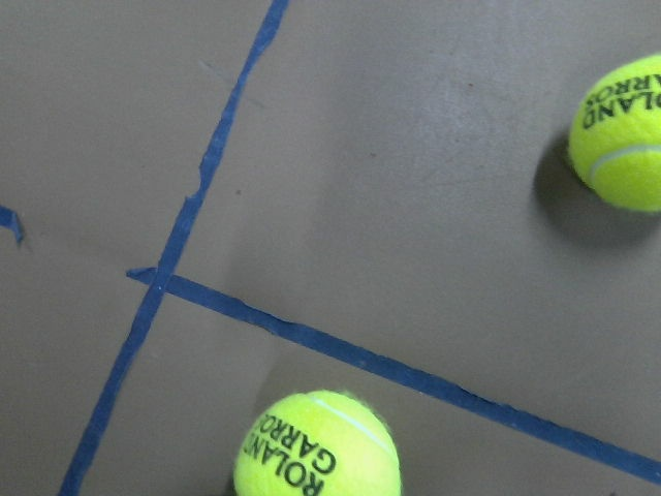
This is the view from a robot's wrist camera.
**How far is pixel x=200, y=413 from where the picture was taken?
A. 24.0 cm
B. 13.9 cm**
A

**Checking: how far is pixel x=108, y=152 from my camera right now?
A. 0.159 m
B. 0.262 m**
B

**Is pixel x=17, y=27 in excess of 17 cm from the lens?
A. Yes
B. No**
A

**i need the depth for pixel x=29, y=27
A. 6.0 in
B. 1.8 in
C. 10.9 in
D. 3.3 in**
C

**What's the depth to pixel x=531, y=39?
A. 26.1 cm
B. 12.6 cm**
A

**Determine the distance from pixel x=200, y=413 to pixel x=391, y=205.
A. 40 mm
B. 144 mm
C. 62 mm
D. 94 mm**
B

